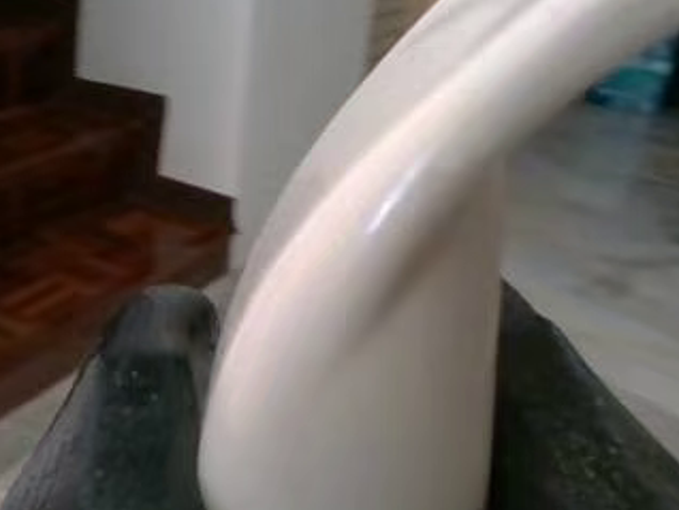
> How far away from the viewer does point x=154, y=400 sit in centimeters?
Roughly 6.5 cm from the viewpoint.
> How far into the scene is point x=423, y=291, counting from the camera in centimeters?
I'd say 5.7 cm.
> What's the range from the camera to point x=385, y=325 in centimeters?
It's roughly 5.6 cm from the lens.
> How far away does point x=370, y=378 sit from the point where this was shot in centimeters?
Looks like 5.5 cm.
> What distance is there between point x=282, y=483 and point x=385, y=325 in centimeters?
Estimated: 1.2 cm.
> How far is point x=417, y=508 from me, looking through this camera in centimeters?
It's roughly 5.8 cm from the lens.
> How far apart, point to point, are point x=417, y=508 and point x=193, y=498 in centimeters?
Just about 1.5 cm.
> If you stretched a string from point x=154, y=400 straight to point x=370, y=378, how long would it be in centimeters?
Estimated: 1.9 cm.
